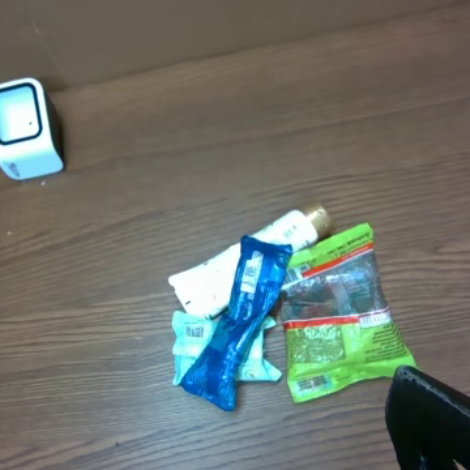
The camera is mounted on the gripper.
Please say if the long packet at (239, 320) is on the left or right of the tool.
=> Right
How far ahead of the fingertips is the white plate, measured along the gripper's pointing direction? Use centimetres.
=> I can't tell, because I don't see any white plate.
